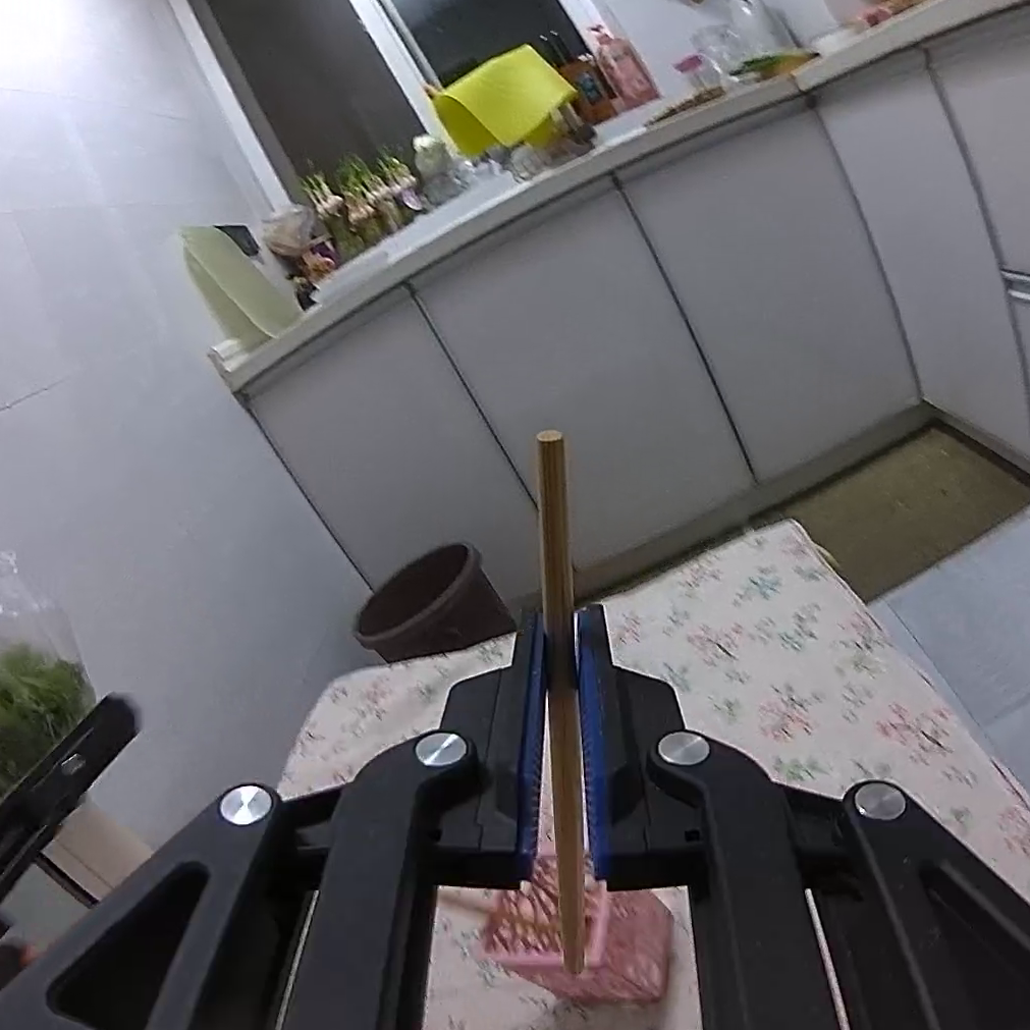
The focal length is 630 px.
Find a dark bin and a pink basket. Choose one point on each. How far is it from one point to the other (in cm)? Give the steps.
Dark bin: pixel (441, 605), depth ≈ 92.5 cm
Pink basket: pixel (628, 927), depth ≈ 27.7 cm
Offset across the image ≈ 22.5 cm
Depth offset = 92.5 − 27.7 = 64.8 cm
Straight-line distance = √(offset across the image² + depth offset²) = √(22.5² + 64.8²) = 68.6 cm
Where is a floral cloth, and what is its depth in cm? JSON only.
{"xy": [780, 664], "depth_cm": 47.8}
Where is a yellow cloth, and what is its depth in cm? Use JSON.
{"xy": [498, 104], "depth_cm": 112.1}
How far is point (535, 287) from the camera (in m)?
1.04
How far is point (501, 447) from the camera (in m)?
1.14
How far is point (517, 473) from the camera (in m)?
1.16
